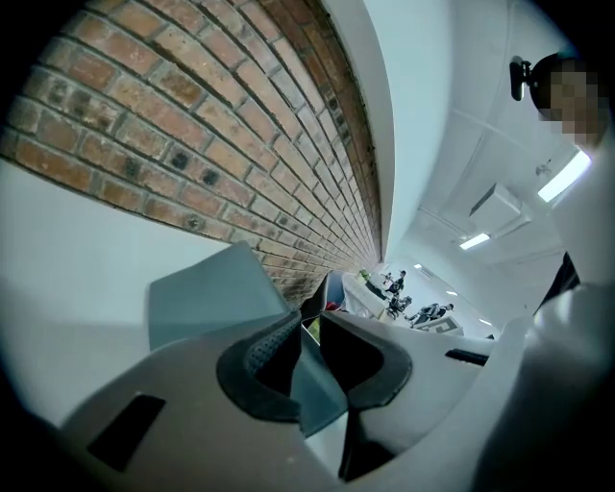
Could you work out the distance between the spot at pixel (184,176) and the spot at pixel (216,160)?
a: 25.3 centimetres b: 4.5 centimetres c: 8.0 centimetres d: 14.2 centimetres
c

Which is the far one, the spot at pixel (432,292) or the spot at pixel (403,210)?
a: the spot at pixel (432,292) b: the spot at pixel (403,210)
a

camera to the spot at pixel (426,247) distance pls
a: 968.6 centimetres b: 387.5 centimetres c: 612.7 centimetres d: 245.1 centimetres
b

Need depth of the spot at pixel (184,176) from the camera.
a: 35.6 centimetres b: 23.9 centimetres c: 53.1 centimetres
b

